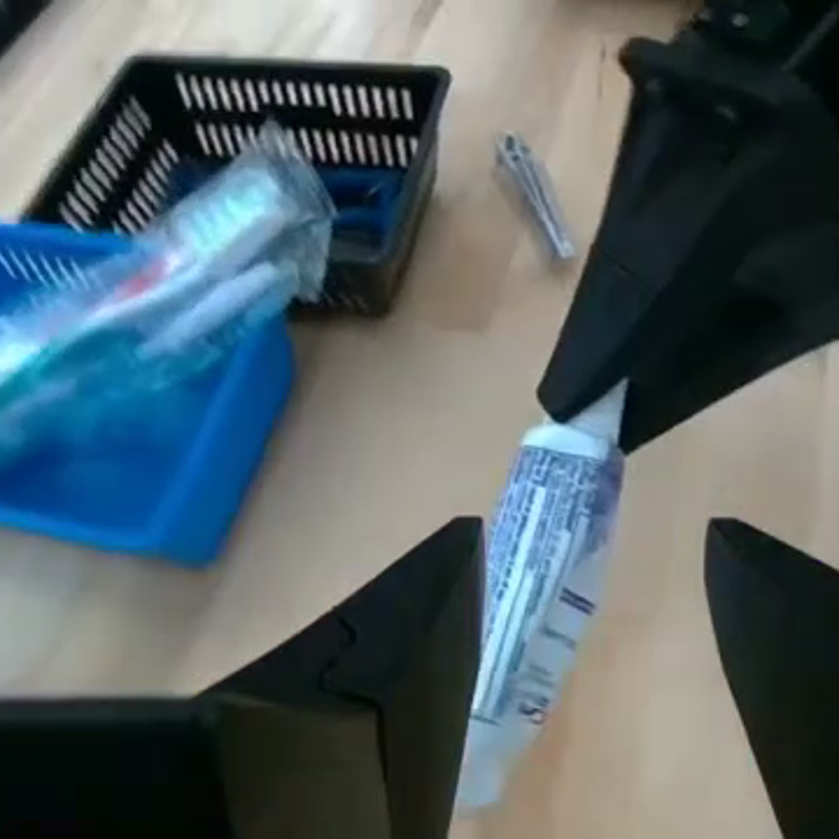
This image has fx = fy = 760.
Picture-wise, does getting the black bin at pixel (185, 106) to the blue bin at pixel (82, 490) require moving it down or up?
Down
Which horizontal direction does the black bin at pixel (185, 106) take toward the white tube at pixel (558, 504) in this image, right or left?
Right
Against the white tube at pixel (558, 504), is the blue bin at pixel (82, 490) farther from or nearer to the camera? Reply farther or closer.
Farther
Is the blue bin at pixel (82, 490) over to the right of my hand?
No
